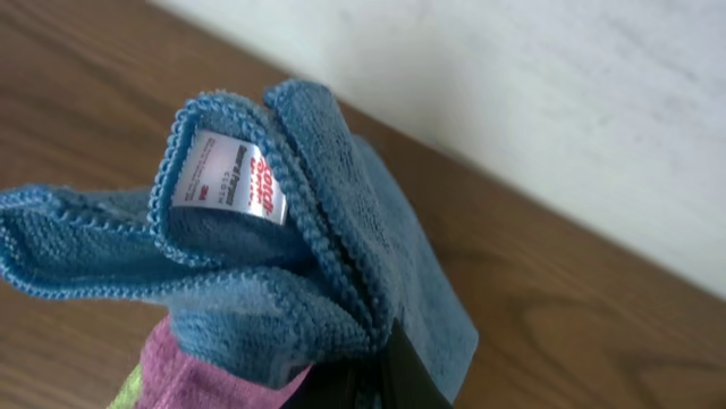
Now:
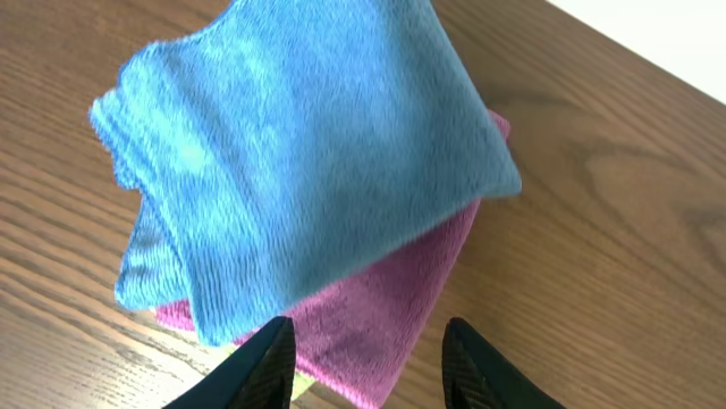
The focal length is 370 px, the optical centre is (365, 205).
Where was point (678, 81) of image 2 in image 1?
[591, 236]
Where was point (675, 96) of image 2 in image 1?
[591, 248]
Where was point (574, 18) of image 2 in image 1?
[499, 185]
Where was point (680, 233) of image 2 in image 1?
[617, 379]
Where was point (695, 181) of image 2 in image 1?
[622, 326]
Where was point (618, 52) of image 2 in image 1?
[539, 213]
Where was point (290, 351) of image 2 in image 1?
on the gripper
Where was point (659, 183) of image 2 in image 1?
[591, 330]
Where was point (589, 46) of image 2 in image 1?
[514, 208]
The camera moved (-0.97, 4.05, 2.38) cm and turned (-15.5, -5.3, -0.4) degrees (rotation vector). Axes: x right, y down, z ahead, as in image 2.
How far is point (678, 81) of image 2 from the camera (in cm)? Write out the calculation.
In image 1: (591, 236)
Lens distortion: small
Corrected for the turn = (591, 236) rotated by (15.5, 5.3, 0.4) degrees = (645, 136)
Disparity in y = 136 - 81 = 55 px
Pixels from centre = 136 - 205 = -69 px
Depth = (focal length · move down - pixels from centre · move ahead) / disparity = (370 · 4.05 - (-69) · 2.38) / 55 = (1498.5 - (-164.22)) / 55 = 1662.72 / 55 = 30.2 cm
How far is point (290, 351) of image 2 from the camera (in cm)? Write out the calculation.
In image 1: it moves with the camera, so can't triangulate
Depth by eye ≈ 9.4 cm
